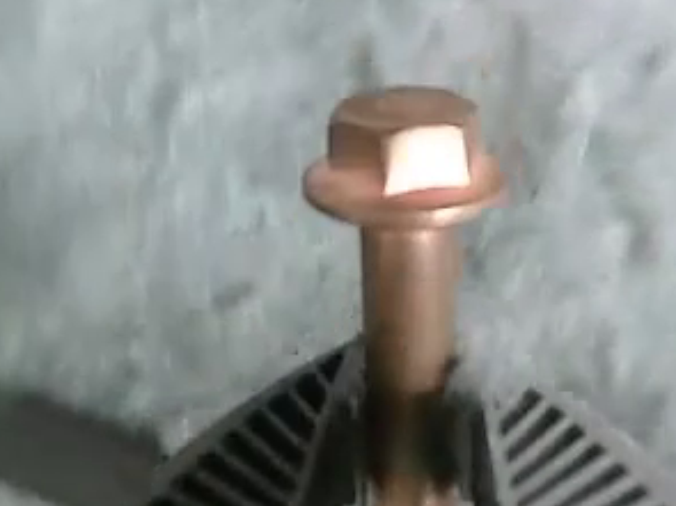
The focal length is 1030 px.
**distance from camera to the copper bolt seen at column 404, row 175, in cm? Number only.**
10.7

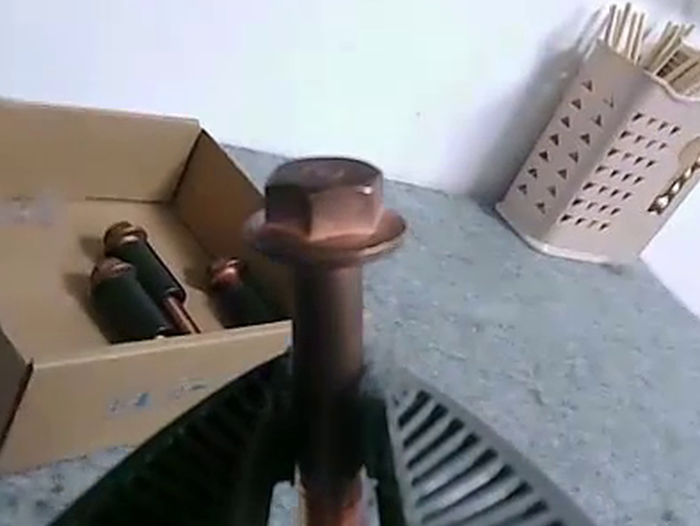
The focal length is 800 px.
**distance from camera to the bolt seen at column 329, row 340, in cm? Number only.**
11.5

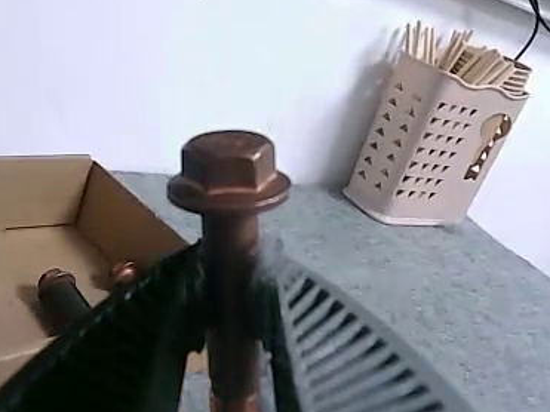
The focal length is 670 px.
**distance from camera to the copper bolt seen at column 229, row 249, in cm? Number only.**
11.5

